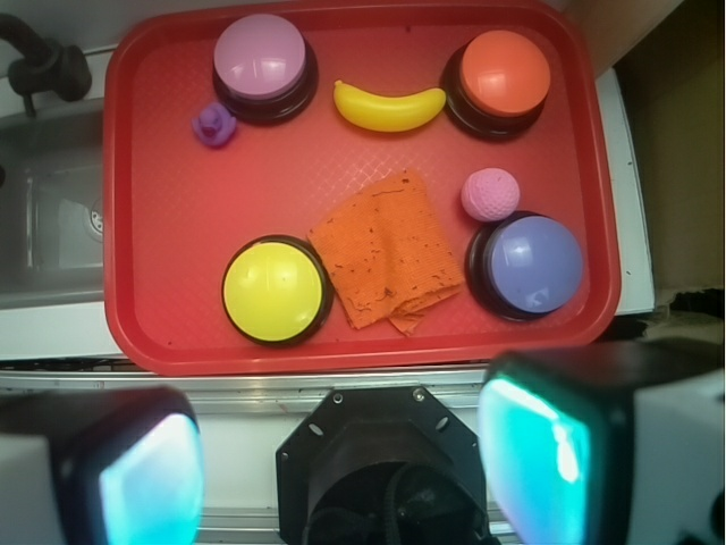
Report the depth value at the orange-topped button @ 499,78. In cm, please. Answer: 27.3 cm
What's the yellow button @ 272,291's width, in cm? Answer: 7.1 cm
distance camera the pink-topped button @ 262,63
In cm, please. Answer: 28.6 cm
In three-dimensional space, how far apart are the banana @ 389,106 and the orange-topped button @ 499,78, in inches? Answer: 3.3 in
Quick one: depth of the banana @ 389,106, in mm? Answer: 285 mm
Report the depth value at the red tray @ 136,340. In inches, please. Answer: 11.4 in
